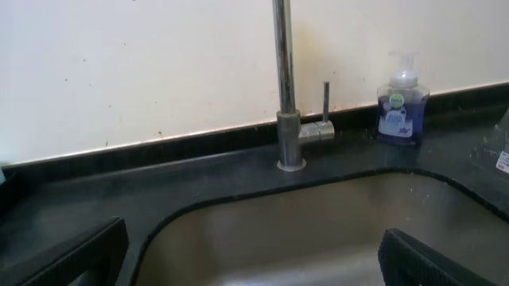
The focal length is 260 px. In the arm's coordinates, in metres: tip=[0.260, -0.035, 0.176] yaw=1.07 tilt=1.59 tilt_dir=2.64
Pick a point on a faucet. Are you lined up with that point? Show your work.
Faucet: pixel (283, 87)
Spot straight below the gripper: below the image
Gap right in the image: about 0.034 m
Gap up in the image: about 0.319 m
Image right, in the arm's axes = (cos(yaw), sin(yaw)) = (cos(1.07), sin(1.07)) = (0.480, 0.877)
Image up, in the arm's axes = (-sin(yaw), cos(yaw)) = (-0.877, 0.480)
Move = gap right * image right + gap up * image up = 0.034 * (0.480, 0.877) + 0.319 * (-0.877, 0.480) = (-0.263, 0.183) m
Goal = tip + move = (0.260, -0.035) + (-0.263, 0.183) = (-0.003, 0.148) m
Length of the move = sqrt((-0.263)^2 + 0.183^2) = 0.320 m
Lined up (within 0.02 m)? 0.320 >= 0.02, so no
